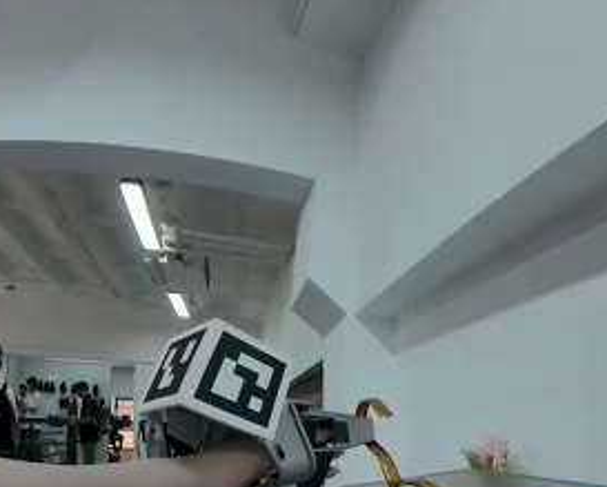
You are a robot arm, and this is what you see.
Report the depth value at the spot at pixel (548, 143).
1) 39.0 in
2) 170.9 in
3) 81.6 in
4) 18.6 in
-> 4) 18.6 in
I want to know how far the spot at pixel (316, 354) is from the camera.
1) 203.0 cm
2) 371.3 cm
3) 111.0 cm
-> 1) 203.0 cm
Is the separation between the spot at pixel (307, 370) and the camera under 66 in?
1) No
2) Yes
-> 1) No
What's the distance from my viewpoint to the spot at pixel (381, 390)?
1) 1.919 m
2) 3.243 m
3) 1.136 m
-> 3) 1.136 m
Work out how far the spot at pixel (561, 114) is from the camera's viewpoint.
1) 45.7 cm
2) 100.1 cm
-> 1) 45.7 cm
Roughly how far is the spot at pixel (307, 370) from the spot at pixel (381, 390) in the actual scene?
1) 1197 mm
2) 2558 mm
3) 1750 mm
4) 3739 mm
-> 1) 1197 mm
